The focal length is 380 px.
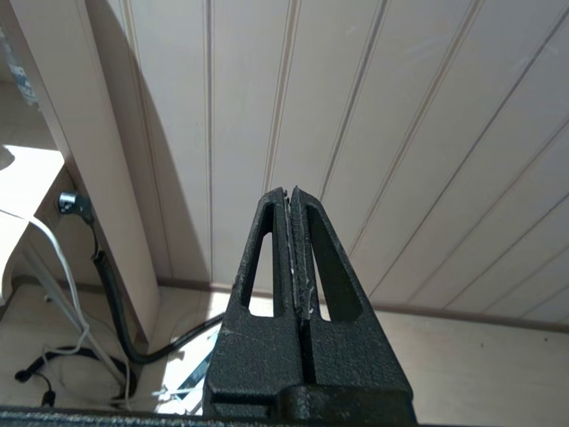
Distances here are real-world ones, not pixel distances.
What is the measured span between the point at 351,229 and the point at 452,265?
0.283 m

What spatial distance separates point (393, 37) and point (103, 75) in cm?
47.4

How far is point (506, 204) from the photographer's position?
0.807 meters

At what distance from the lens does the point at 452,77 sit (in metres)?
0.610

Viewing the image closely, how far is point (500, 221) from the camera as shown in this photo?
0.848 meters

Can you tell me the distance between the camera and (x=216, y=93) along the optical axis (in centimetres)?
69.0

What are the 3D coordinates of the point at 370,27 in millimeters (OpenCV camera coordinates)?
(123, -270, 567)

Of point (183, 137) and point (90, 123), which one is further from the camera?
point (183, 137)

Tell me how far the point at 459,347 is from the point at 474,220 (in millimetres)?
588

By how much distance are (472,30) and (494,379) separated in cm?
109.0

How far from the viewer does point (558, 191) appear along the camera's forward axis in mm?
758

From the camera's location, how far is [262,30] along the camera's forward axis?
0.588m

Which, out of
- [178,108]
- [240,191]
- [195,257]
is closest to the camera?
[178,108]

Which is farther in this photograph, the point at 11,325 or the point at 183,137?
the point at 11,325

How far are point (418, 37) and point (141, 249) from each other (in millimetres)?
837

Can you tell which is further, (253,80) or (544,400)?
(544,400)

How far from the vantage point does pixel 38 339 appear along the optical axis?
4.096 ft

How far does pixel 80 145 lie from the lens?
576 millimetres

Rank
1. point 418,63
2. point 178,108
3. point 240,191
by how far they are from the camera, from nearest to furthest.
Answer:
point 418,63
point 178,108
point 240,191

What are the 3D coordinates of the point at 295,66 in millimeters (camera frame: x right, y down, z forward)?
(17, -240, 629)

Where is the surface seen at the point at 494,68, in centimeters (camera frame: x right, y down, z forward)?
(30.9, -21.4, 59.0)

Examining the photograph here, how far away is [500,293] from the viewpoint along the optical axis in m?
1.078

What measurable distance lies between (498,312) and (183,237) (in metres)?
0.948
